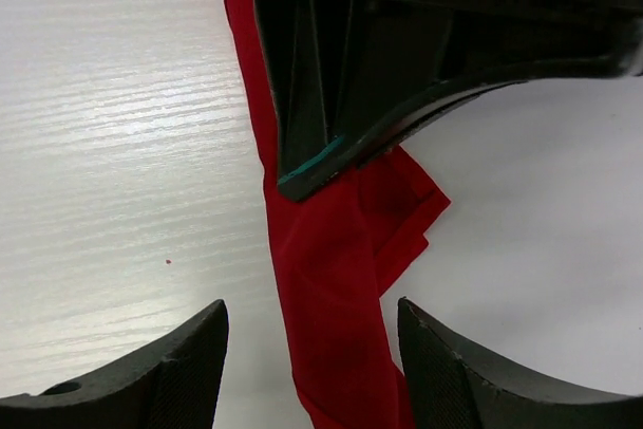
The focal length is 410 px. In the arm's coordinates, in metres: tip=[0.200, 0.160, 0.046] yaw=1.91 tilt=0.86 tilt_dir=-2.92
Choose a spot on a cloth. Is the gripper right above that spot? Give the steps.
Cloth: pixel (342, 243)
Where the gripper would land: (306, 307)
Gap right in the picture ≈ 0.014 m
Gap up in the picture ≈ 0.025 m
Picture right, in the arm's axes = (cos(yaw), sin(yaw)) = (cos(1.91), sin(1.91)) = (-0.333, 0.943)
Picture up, in the arm's axes = (-sin(yaw), cos(yaw)) = (-0.943, -0.333)
Move = gap right × picture right + gap up × picture up = 0.014 × (-0.333, 0.943) + 0.025 × (-0.943, -0.333) = (-0.028, 0.005) m
Goal = tip + move = (0.200, 0.160) + (-0.028, 0.005) = (0.172, 0.165) m
Length of the move = √((-0.028)² + 0.005²) = 0.028 m
Lined up (within 0.02 m)? 0.028 ≥ 0.02, so no
